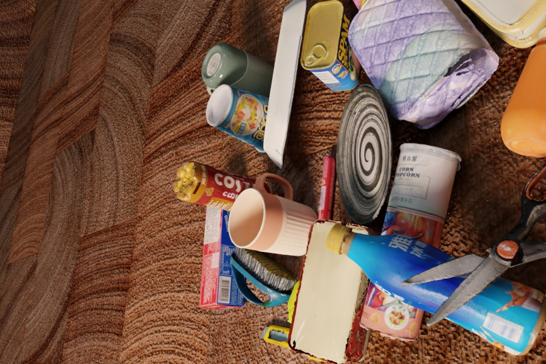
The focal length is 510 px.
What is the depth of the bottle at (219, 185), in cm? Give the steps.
Opposite edges: (180, 166), (253, 186)
Physical size across the view ≈ 11.3 cm
Size in pixels = √((253 - 180)² + (186 - 166)²) = 76 px
Depth = focal length × physical size / size in pixels = 510 × 11.3 / 76 = 75.8 cm
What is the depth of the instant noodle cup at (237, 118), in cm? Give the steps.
Opposite edges: (206, 106), (265, 124)
Physical size across the view ≈ 10.3 cm
Size in pixels = √((265 - 206)² + (124 - 106)²) = 62 px
Depth = focal length × physical size / size in pixels = 510 × 10.3 / 62 = 84.7 cm
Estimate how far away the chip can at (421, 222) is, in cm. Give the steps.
Opposite edges: (434, 146), (389, 338)
Physical size across the view ≈ 22.7 cm
Size in pixels = √((434 - 389)² + (338 - 146)²) = 197 px
Depth = focal length × physical size / size in pixels = 510 × 22.7 / 197 = 58.8 cm
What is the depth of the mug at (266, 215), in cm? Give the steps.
Opposite edges: (229, 216), (317, 215)
Physical size across the view ≈ 12.8 cm
Size in pixels = √((317 - 229)² + (216 - 215)²) = 88 px
Depth = focal length × physical size / size in pixels = 510 × 12.8 / 88 = 74.2 cm
